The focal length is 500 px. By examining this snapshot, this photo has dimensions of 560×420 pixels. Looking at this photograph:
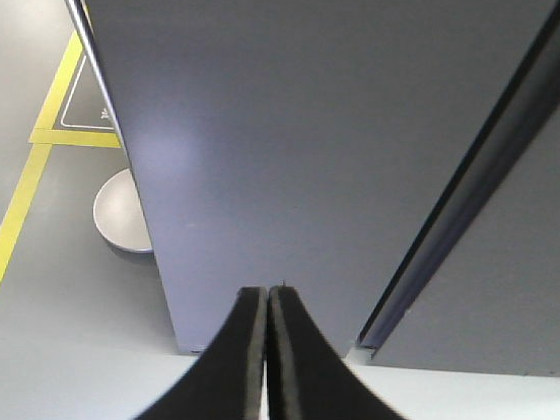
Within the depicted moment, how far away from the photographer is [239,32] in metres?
0.433

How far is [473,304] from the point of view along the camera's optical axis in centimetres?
86.3

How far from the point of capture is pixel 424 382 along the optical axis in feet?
3.760

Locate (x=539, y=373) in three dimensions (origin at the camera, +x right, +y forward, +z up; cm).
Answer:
(58.0, 115.8, -36.7)

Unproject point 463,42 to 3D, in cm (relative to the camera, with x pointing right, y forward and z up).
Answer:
(15.9, 44.1, 14.6)

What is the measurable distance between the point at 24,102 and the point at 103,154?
34.5 centimetres

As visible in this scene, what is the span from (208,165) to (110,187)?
0.848 meters

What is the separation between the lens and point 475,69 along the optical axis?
46.5 cm

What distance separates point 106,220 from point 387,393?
79.5 centimetres

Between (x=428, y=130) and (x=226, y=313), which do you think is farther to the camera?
(x=226, y=313)

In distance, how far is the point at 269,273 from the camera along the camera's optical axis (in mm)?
797

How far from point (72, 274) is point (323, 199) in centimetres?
83.8

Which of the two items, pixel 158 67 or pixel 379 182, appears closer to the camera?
pixel 158 67

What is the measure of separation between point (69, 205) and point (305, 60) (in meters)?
1.064

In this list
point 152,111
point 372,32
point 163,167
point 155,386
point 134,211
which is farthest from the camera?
point 134,211

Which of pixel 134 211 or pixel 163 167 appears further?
pixel 134 211

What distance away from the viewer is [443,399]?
3.700 feet

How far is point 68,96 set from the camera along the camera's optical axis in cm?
155.6

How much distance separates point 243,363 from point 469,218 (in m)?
0.641

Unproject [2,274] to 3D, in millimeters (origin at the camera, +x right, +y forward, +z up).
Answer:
(-674, 1222, -157)

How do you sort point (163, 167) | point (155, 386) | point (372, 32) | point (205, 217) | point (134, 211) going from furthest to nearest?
point (134, 211), point (155, 386), point (205, 217), point (163, 167), point (372, 32)

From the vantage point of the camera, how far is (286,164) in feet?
1.892

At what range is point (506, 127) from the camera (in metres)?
0.542
